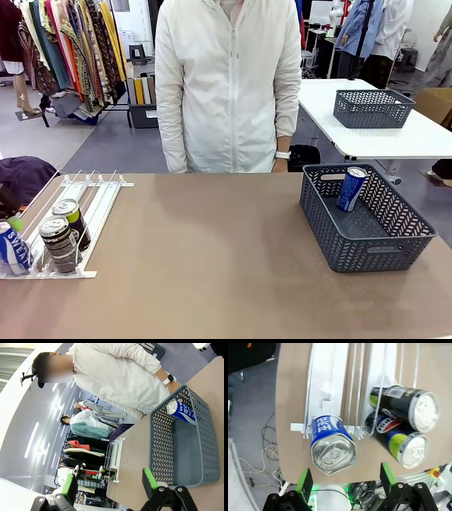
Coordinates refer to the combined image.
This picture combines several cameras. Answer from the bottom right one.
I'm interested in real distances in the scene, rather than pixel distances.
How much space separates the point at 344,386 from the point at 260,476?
5.055 ft

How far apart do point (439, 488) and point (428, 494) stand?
0.946 meters

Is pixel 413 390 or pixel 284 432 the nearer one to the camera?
pixel 413 390

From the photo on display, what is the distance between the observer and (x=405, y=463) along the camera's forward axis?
16.2 centimetres

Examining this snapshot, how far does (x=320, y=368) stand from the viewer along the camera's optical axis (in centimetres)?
22.1

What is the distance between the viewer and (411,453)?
158 mm

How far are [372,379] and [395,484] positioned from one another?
0.734 feet

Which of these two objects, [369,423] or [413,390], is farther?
[369,423]

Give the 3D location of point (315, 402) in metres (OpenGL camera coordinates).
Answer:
(-0.054, 0.061, -0.242)

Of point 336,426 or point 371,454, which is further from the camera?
point 371,454

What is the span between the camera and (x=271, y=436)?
1.133 metres

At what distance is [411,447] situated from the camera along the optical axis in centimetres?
15.4

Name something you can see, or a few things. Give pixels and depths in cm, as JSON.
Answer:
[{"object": "Pepsi can", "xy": [399, 444], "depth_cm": 16.0}]

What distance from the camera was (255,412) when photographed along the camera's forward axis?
101.9 centimetres

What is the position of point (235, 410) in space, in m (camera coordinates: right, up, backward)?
(-1.100, 0.238, -0.954)

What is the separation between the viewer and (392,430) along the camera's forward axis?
18.4 cm

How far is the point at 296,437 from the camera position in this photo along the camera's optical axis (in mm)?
266

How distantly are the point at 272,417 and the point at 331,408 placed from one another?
1058 mm
